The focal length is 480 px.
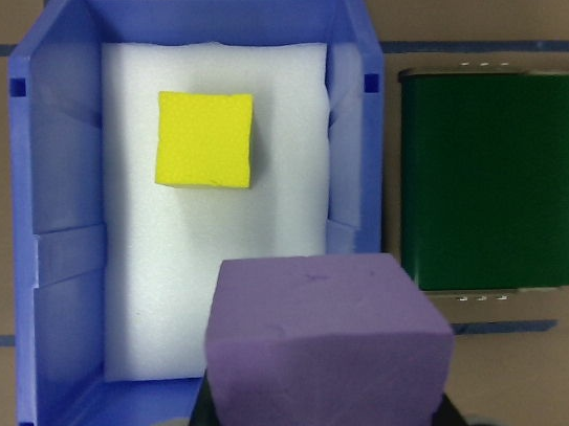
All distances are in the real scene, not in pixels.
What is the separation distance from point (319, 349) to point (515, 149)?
0.283m

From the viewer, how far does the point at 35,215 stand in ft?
0.874

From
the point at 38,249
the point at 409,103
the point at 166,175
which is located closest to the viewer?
the point at 38,249

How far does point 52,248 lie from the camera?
0.924 feet

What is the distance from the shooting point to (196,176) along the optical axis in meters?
0.309

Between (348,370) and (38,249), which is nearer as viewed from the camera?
(348,370)

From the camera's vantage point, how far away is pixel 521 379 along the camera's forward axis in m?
0.417

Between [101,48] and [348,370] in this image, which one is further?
[101,48]

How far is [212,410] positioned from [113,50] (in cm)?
31.4

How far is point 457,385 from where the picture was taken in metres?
0.415

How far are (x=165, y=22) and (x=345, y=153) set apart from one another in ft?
0.534

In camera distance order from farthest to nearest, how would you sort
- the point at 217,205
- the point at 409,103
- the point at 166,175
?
1. the point at 217,205
2. the point at 409,103
3. the point at 166,175

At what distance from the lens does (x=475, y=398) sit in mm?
416

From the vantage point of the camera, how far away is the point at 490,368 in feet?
1.365

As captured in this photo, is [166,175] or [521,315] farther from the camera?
[521,315]

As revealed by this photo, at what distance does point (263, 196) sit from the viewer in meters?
0.373

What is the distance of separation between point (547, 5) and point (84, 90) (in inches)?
14.74

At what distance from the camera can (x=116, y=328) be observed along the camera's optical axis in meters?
0.369

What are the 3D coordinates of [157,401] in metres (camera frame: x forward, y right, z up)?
(0.346, -0.091, -0.135)

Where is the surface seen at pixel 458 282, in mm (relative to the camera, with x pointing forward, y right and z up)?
(340, 121, -48)

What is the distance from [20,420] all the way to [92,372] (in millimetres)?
84

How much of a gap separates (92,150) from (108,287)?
104mm

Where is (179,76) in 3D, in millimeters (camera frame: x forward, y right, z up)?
(366, -79, 103)
